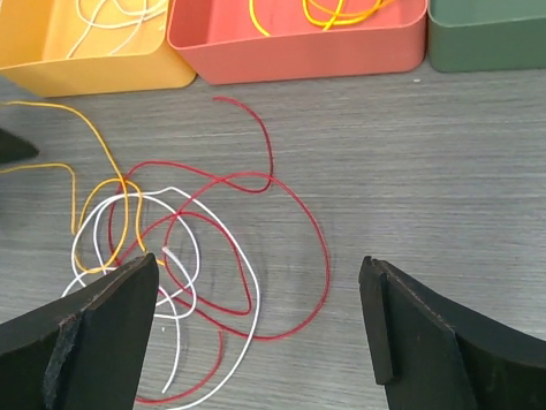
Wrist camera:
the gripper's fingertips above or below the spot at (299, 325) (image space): above
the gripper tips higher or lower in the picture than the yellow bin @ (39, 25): lower
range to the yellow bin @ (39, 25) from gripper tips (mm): 422
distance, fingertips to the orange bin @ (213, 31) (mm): 303
